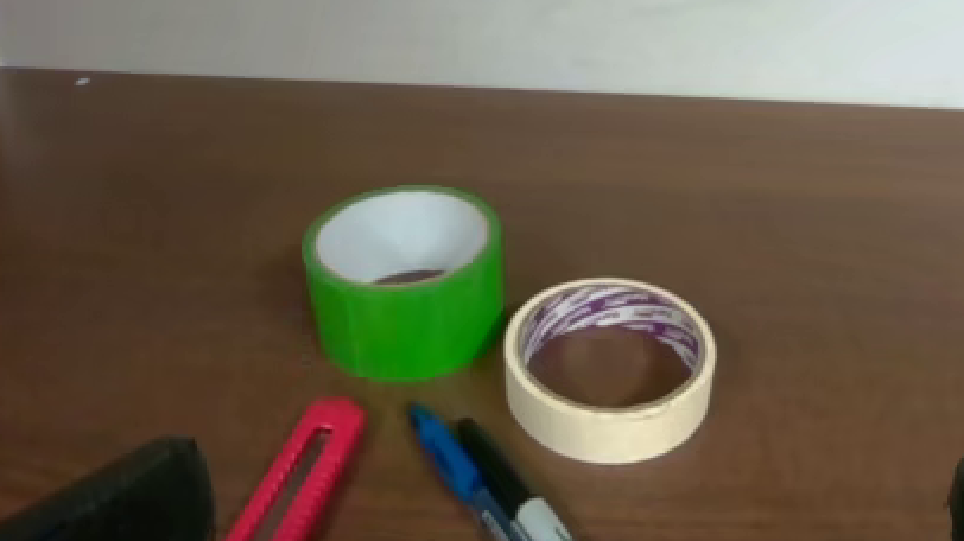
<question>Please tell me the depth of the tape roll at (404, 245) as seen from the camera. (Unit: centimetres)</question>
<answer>39.0 cm</answer>
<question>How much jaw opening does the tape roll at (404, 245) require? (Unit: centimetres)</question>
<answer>8.3 cm</answer>
